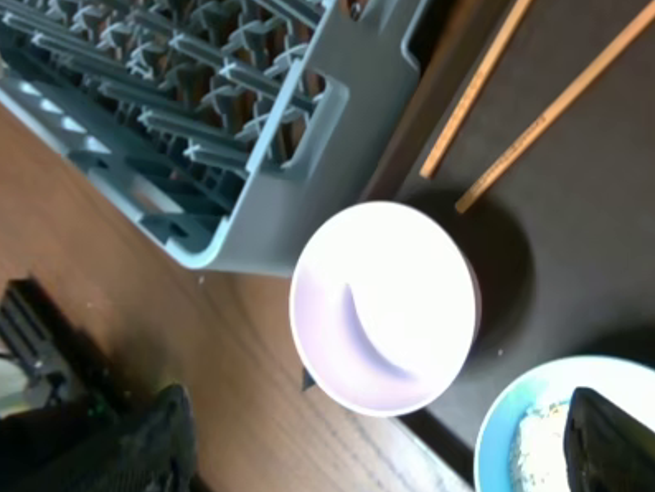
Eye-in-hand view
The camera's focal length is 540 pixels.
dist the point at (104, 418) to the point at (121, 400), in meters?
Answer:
Around 0.033 m, point to point.
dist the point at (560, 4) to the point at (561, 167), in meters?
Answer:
Around 0.095 m, point to point.
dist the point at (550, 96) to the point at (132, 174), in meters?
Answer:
Around 0.294 m, point to point.
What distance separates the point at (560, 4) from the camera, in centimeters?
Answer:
Estimated at 29.5 cm.
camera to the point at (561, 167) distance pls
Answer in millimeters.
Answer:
292 mm or so.
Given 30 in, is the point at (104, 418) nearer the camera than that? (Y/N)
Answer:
Y
